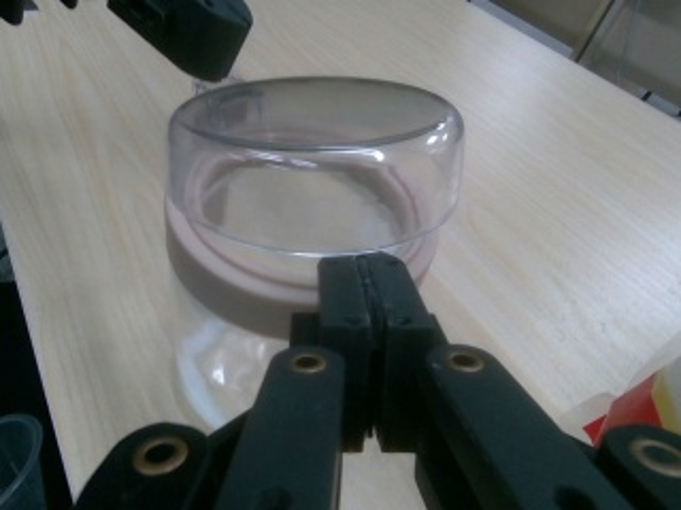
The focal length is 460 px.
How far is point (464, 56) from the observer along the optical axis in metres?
0.497

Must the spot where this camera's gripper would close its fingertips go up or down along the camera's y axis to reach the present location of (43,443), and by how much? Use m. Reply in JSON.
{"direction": "down", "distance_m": 0.088}

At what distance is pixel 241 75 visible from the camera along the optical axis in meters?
0.369

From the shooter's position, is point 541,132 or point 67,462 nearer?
point 67,462

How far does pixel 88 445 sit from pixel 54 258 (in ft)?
0.315

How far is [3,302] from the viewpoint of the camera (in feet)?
1.226

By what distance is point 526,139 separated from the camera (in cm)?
39.6

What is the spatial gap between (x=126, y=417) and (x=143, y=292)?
0.061 meters

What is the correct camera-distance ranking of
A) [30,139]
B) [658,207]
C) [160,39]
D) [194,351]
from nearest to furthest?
[160,39] → [194,351] → [30,139] → [658,207]

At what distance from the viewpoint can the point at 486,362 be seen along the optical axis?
0.071 meters

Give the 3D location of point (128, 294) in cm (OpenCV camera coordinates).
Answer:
(-9.8, 1.8, 20.8)

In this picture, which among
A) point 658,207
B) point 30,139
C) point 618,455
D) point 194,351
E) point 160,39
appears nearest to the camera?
point 618,455

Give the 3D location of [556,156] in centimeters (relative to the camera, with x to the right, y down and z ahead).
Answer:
(17.6, -8.1, 38.8)

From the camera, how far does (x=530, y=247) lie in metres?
0.296

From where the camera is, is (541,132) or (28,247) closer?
(28,247)

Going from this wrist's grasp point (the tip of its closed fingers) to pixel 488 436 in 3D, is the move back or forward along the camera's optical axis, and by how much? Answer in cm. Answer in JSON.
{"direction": "back", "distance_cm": 5.8}

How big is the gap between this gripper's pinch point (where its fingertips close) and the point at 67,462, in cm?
12.5

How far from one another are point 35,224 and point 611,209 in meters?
0.374

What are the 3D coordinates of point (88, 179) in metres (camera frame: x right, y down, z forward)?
(-0.142, -0.043, 0.252)

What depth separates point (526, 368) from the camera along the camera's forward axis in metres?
0.229

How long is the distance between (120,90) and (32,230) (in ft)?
0.475

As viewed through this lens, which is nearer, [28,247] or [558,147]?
[28,247]

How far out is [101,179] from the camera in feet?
0.835

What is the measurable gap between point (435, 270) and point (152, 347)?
0.502 feet

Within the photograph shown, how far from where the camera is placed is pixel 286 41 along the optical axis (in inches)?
16.94

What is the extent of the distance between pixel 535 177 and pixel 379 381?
0.322m

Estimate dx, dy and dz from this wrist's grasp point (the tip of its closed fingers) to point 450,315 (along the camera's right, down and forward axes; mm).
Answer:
(54, 25, 129)
